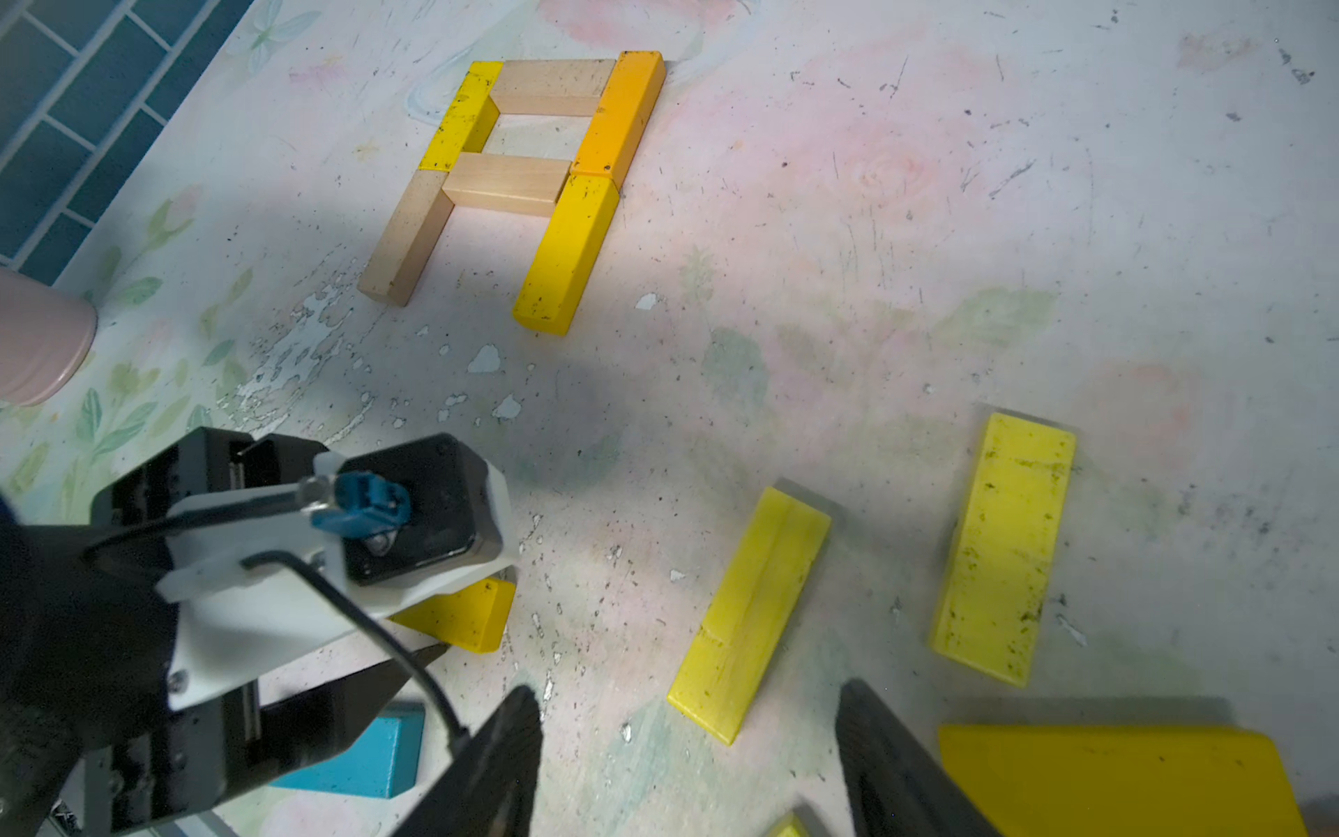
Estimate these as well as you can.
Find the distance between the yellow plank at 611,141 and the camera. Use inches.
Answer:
Estimated at 11.3 in.
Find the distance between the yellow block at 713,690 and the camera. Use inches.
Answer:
Estimated at 7.2 in.
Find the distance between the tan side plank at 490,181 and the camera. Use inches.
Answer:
Estimated at 11.9 in.
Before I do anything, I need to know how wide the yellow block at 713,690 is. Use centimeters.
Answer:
Probably around 2.9 cm.
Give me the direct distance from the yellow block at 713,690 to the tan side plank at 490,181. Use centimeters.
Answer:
My estimate is 30.4 cm.
